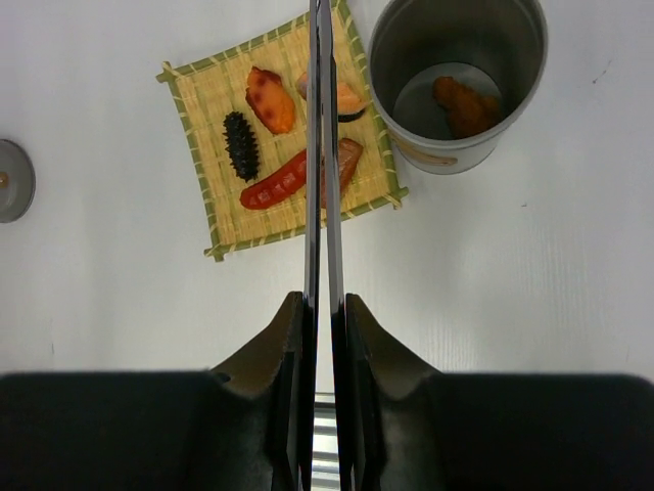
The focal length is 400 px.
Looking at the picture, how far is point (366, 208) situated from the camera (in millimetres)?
389

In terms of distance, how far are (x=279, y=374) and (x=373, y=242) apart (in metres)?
0.337

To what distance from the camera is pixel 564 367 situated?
0.369 m

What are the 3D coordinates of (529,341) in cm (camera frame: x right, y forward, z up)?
(18.7, 37.5, -8.6)

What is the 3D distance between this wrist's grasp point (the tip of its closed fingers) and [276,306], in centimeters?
29.8

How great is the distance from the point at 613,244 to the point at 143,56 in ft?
1.736

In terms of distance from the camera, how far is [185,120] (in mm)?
440

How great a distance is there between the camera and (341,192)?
1.307 feet

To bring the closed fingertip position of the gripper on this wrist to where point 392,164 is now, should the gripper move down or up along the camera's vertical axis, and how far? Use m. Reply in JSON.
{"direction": "up", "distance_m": 0.101}

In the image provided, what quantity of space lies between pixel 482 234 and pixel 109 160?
0.435m

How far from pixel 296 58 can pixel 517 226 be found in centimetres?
27.5

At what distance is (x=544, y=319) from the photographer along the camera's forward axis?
37.1cm

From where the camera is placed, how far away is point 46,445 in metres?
0.031

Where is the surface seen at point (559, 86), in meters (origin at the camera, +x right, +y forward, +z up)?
(0.205, 0.355, 0.146)

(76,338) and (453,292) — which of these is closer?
(453,292)

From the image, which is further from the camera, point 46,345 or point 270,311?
point 46,345

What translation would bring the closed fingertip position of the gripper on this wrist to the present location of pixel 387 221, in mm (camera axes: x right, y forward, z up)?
(58, 252, 48)

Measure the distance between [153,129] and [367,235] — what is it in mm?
279

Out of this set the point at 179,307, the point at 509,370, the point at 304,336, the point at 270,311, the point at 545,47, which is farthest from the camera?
the point at 179,307

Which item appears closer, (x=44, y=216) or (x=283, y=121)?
(x=283, y=121)

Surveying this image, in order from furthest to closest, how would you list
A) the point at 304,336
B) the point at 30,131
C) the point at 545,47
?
the point at 30,131 > the point at 545,47 > the point at 304,336

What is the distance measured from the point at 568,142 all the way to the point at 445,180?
112mm

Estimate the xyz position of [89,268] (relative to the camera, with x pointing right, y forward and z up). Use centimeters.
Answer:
(-30.5, 50.0, -2.3)

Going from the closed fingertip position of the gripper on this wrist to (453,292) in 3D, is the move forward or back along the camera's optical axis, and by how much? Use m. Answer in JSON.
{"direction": "forward", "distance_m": 0.241}

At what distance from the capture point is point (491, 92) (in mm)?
365

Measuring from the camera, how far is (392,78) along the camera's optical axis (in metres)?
0.326

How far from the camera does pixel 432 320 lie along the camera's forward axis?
1.301 ft
